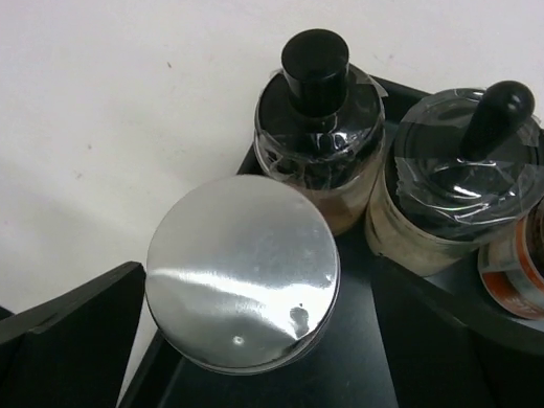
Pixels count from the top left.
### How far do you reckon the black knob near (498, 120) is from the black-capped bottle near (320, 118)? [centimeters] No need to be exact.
6 centimetres

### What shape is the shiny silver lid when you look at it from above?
The silver lid is round.

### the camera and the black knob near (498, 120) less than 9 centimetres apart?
no

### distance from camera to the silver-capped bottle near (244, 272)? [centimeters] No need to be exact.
12 centimetres

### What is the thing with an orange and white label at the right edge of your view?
It looks like a small round jar or container, partly cut off by the edge of the picture.

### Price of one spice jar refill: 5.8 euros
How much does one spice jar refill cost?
One spice jar refill costs 5.8 euros.

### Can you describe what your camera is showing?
Looking down between two dark gripper fingers, I see a container with a shiny metal lid, two containers with black knobbed tops wrapped in clear film, and part of another labelled container, set on a black tray on a pale surface.

